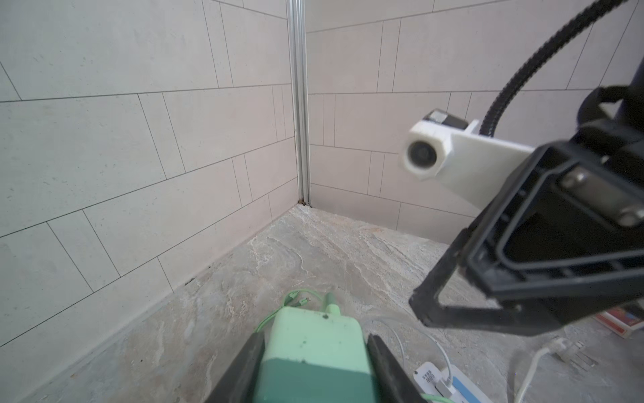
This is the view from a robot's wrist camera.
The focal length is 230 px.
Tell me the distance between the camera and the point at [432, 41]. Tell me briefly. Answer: Around 0.461 m.
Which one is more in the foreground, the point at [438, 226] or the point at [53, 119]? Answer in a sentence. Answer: I'd say the point at [53, 119].
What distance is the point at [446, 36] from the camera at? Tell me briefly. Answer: Maybe 0.447 m.
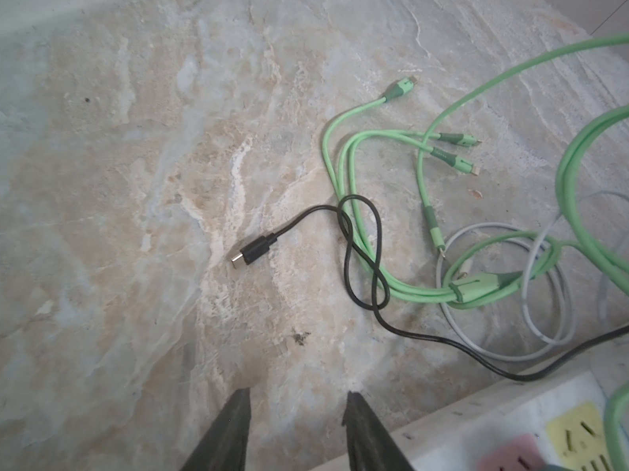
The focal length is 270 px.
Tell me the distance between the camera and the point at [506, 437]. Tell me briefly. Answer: Around 0.124 m.
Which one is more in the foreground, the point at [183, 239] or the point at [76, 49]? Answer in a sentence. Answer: I'd say the point at [183, 239].
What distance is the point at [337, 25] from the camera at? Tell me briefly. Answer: Maybe 0.266 m.
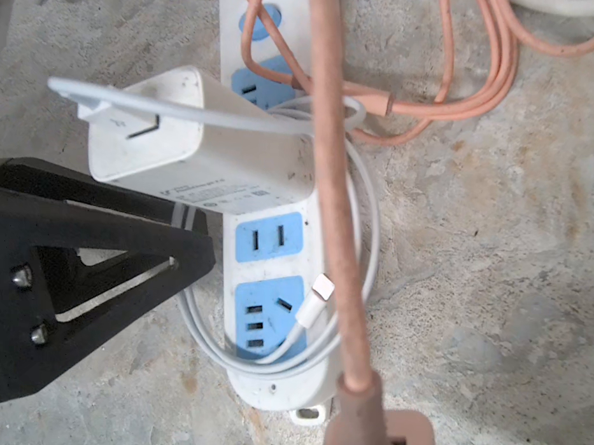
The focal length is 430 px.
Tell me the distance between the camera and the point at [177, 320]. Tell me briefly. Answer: Around 0.245 m.
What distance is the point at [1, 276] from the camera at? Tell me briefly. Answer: Maybe 0.163 m.
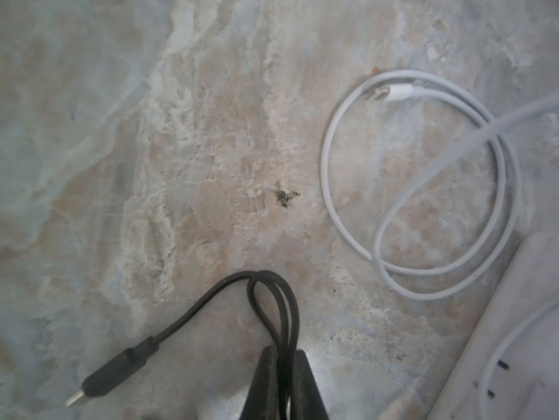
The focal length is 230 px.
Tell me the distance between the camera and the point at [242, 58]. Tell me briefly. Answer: Around 0.093 m.
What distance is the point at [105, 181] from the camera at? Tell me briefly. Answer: Maybe 0.083 m.
